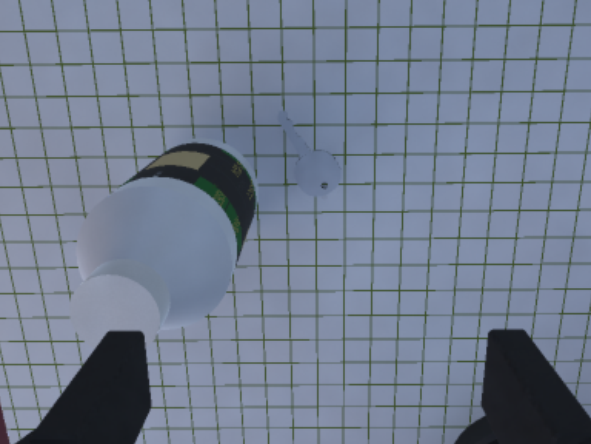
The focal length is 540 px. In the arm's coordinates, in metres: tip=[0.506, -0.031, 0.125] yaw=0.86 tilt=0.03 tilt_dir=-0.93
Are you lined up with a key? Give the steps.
Key: at (311, 164)
Going straight down, the gripper lands at: (317, 158)
Error right in the picture ≈ -0.004 m
Error up in the picture ≈ -0.003 m
Picture right, in the arm's axes = (cos(yaw), sin(yaw)) = (cos(0.86), sin(0.86)) = (0.652, 0.758)
Picture up, in the arm's axes = (-sin(yaw), cos(yaw)) = (-0.758, 0.652)
Move = error right * picture right + error up * picture up = -0.004 * (0.652, 0.758) + (-0.003) * (-0.758, 0.652) = (0.000, -0.005) m
Goal = tip + move = (0.506, -0.031) + (0.000, -0.005) = (0.506, -0.036) m
Length of the move = sqrt(0.000^2 + (-0.005)^2) = 0.005 m
Lined up (within 0.02 m)? 0.005 < 0.02, so yes
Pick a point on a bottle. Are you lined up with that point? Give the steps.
Bottle: at (163, 242)
Going straight down, the gripper lands at: (317, 158)
Error right in the picture ≈ -0.056 m
Error up in the picture ≈ -0.005 m
Picture right, in the arm's axes = (cos(yaw), sin(yaw)) = (cos(0.86), sin(0.86)) = (0.652, 0.758)
Picture up, in the arm's axes = (-sin(yaw), cos(yaw)) = (-0.758, 0.652)
Move = error right * picture right + error up * picture up = -0.056 * (0.652, 0.758) + (-0.005) * (-0.758, 0.652) = (-0.033, -0.046) m
Goal = tip + move = (0.506, -0.031) + (-0.033, -0.046) = (0.473, -0.077) m
Length of the move = sqrt((-0.033)^2 + (-0.046)^2) = 0.057 m
Lined up (within 0.02 m)? 0.057 >= 0.02, so no
